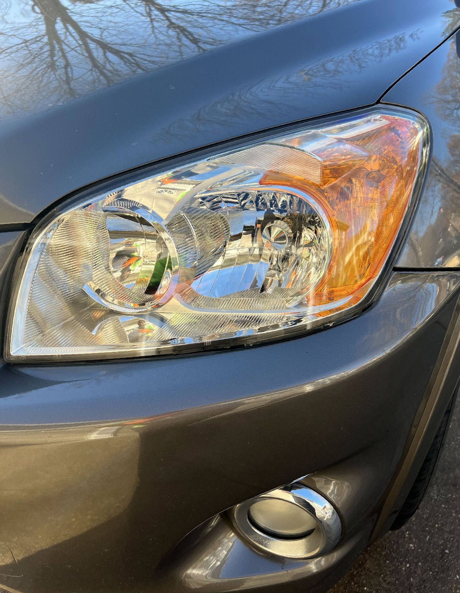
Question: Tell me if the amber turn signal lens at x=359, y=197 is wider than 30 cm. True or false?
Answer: false

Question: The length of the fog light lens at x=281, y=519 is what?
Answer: 8.7 cm

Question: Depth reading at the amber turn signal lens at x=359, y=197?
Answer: 92.8 cm

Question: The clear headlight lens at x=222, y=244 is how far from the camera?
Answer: 92.1 cm

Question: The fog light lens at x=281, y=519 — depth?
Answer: 100.9 cm

